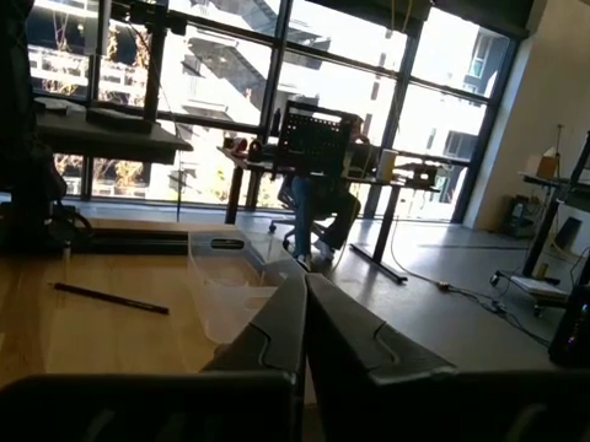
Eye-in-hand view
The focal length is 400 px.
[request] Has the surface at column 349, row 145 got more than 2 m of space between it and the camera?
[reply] yes
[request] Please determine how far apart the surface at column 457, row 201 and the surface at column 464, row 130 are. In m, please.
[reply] 0.93 m
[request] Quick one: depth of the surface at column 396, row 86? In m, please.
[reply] 4.36 m
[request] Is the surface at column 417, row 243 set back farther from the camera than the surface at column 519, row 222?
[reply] no
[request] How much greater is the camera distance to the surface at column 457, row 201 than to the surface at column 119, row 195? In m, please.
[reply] 2.07 m
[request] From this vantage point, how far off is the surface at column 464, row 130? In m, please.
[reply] 5.03 m
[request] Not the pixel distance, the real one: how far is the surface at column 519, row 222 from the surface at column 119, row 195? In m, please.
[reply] 4.98 m
